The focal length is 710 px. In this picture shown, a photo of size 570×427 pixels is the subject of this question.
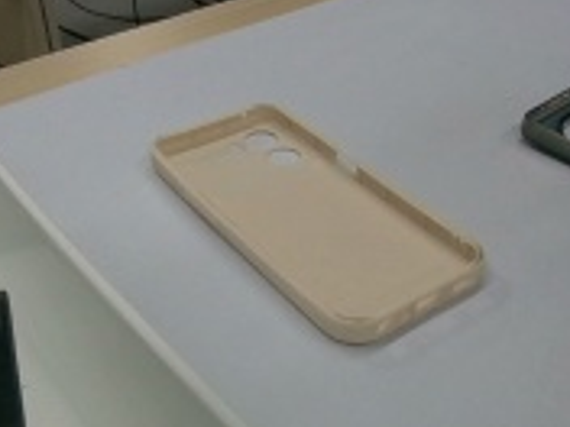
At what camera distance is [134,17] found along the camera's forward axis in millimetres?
2242

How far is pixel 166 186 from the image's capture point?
0.35 metres

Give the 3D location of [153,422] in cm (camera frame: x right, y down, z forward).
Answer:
(-3.0, 4.8, 15.9)

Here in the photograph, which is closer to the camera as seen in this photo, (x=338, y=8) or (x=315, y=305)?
(x=315, y=305)

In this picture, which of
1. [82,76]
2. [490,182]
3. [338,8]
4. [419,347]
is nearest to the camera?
[419,347]

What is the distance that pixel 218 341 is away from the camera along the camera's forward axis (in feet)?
0.87

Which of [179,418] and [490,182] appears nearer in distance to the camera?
[179,418]

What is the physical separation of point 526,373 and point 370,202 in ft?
0.38

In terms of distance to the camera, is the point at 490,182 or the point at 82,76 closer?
the point at 490,182

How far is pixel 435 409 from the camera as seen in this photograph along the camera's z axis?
24.0 centimetres

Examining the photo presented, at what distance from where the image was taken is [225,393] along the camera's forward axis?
24.4cm

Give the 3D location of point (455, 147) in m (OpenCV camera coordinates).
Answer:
(0.092, -0.035, 0.383)

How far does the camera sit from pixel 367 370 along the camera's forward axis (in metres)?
0.25

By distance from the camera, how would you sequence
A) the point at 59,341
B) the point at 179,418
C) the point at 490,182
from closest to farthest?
the point at 179,418 < the point at 59,341 < the point at 490,182

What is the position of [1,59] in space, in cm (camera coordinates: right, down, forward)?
(-78.6, -42.4, 198.4)

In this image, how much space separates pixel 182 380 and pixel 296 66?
0.36 metres

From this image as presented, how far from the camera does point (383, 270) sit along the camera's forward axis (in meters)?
0.30

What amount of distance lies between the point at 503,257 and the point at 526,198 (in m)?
0.05

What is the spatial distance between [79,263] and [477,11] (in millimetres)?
465

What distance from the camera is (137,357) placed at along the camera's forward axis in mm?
147

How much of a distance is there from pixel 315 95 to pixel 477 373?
22.6cm

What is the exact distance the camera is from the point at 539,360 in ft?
0.85

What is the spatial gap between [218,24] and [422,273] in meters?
0.35
